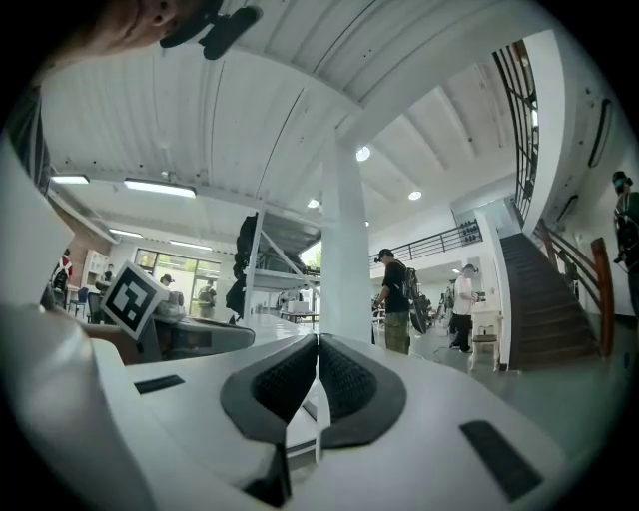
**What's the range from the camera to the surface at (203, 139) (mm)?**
It's roughly 1160 millimetres from the lens.

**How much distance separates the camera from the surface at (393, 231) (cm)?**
Roughly 705.0 centimetres from the viewpoint.

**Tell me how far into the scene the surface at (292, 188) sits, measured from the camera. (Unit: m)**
Around 2.099 metres.

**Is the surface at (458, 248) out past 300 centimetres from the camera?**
Yes.

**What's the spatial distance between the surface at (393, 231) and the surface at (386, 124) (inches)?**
Around 271.1 inches.

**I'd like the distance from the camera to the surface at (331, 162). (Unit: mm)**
Around 1122 millimetres.

